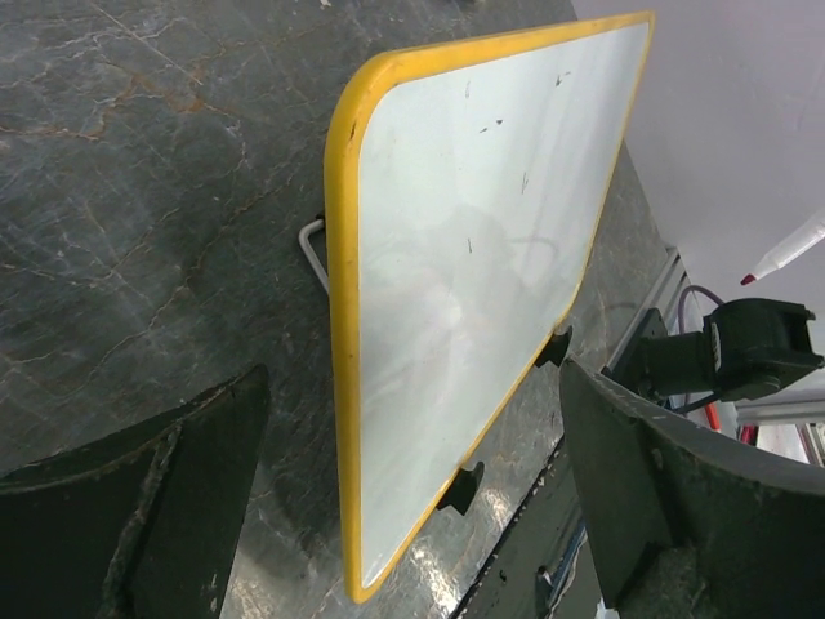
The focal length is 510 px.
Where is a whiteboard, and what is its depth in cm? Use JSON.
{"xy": [473, 148], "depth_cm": 14.8}
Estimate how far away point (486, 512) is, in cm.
31.9
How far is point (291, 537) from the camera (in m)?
0.221
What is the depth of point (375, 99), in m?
0.100
